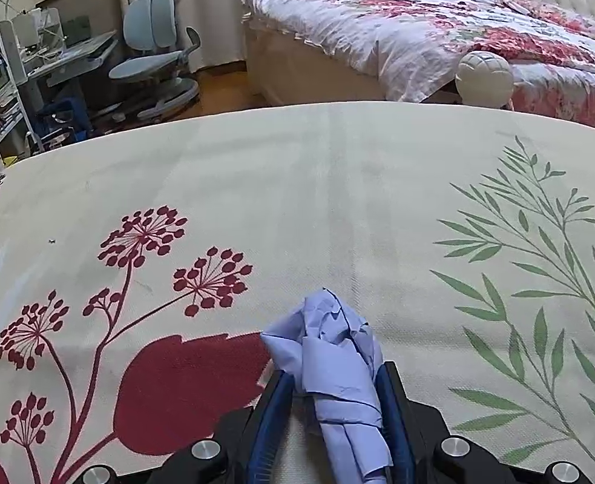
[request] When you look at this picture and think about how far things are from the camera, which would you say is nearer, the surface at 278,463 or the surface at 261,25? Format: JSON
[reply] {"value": "surface at 278,463"}
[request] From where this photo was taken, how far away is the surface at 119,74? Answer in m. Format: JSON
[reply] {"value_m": 1.84}
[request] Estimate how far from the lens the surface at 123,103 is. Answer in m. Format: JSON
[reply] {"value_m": 2.19}
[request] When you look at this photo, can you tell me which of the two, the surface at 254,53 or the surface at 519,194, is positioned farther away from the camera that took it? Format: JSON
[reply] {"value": "surface at 254,53"}
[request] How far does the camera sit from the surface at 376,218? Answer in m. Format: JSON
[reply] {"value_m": 0.20}
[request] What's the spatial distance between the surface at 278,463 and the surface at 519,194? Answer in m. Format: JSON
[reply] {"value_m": 0.21}
